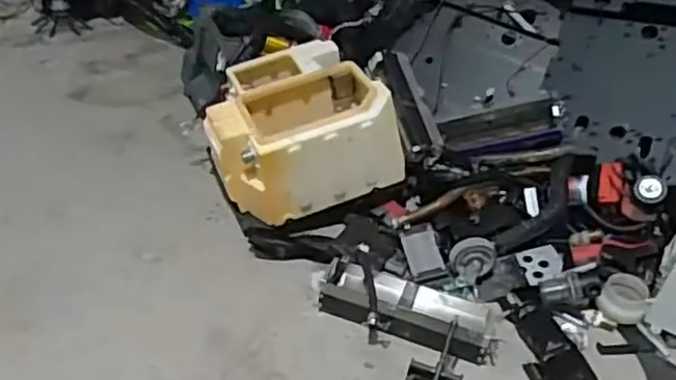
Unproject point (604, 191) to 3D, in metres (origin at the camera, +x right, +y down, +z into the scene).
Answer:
(0.603, 0.004, 1.534)

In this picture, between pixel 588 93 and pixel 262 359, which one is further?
pixel 588 93

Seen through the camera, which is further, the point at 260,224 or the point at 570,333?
the point at 260,224

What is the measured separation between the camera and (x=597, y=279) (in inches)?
54.34

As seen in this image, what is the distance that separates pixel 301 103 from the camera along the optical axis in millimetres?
1614

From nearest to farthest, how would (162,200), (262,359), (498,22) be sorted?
1. (262,359)
2. (162,200)
3. (498,22)

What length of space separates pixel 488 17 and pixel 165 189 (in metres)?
0.974

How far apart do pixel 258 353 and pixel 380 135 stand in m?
0.552

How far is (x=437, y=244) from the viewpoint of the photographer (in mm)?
1500

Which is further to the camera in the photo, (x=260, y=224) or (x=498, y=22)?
(x=498, y=22)

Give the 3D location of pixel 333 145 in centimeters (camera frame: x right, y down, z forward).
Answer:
(-1.0, -9.4, 144.0)

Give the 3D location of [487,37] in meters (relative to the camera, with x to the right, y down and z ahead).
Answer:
(0.398, -0.405, 1.808)

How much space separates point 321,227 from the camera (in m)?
1.562

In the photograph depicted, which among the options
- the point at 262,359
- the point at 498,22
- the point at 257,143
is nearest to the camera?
the point at 262,359

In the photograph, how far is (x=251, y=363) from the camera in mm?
1220

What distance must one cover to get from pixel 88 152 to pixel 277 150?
637 mm

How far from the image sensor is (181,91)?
6.747 feet

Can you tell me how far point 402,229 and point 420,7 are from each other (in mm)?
765

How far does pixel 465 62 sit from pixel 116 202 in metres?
0.984

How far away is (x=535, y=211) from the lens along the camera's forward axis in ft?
5.332

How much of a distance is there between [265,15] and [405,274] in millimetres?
848

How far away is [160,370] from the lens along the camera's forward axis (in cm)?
116.6

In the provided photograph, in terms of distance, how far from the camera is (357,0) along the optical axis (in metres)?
1.857
